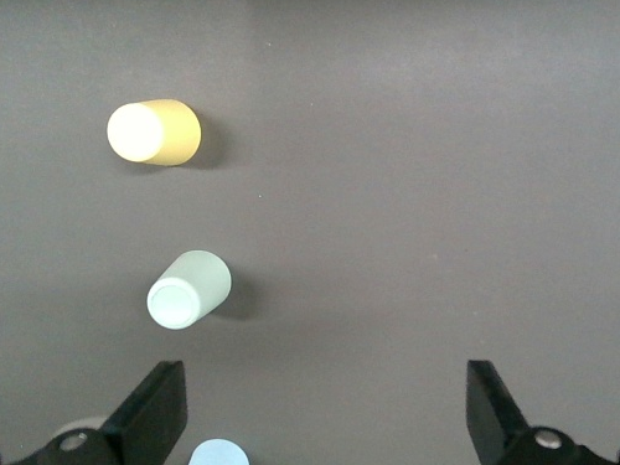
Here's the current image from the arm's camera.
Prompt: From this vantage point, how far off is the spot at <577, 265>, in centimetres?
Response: The camera is 54.6cm from the spot at <577, 265>.

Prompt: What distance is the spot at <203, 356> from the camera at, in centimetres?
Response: Maybe 61.5cm.

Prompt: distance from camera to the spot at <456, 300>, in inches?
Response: It's roughly 22.4in from the lens.

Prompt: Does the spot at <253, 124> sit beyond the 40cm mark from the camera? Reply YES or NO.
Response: YES

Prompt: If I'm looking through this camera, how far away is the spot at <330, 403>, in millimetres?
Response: Approximately 612mm.

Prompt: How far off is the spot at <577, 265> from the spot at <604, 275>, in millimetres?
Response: About 36mm apart.

